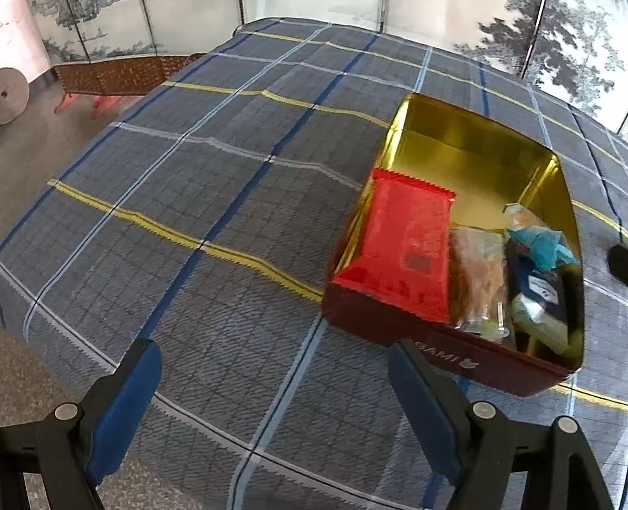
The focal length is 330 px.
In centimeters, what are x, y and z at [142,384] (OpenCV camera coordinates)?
(-5.1, 4.0, 8.5)

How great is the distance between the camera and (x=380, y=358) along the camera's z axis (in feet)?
0.648

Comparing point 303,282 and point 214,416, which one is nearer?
point 214,416

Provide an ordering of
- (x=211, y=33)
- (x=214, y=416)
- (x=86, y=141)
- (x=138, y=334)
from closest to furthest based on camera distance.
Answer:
1. (x=214, y=416)
2. (x=138, y=334)
3. (x=211, y=33)
4. (x=86, y=141)

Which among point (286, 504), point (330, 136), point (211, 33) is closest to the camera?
point (286, 504)

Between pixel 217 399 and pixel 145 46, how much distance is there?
161.4cm

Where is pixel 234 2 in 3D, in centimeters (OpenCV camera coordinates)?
(-25.6, -91.7, 91.5)

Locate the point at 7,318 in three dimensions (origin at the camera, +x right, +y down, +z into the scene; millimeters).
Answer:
(-282, 61, 205)

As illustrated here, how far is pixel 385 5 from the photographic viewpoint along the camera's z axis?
0.833m

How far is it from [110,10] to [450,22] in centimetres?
143.2

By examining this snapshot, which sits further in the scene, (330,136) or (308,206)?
(330,136)

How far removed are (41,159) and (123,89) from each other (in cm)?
60.0

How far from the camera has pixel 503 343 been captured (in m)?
0.170

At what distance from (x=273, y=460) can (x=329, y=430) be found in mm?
35

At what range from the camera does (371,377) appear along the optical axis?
18.9cm

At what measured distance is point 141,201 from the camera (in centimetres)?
26.0

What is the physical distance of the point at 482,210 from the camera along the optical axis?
10.93 inches

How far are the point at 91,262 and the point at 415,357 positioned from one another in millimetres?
245

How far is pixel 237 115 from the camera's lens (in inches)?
13.21

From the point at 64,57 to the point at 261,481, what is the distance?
2.199m

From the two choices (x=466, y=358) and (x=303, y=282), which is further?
(x=303, y=282)

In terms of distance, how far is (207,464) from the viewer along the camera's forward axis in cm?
15.0

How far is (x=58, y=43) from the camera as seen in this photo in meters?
1.171
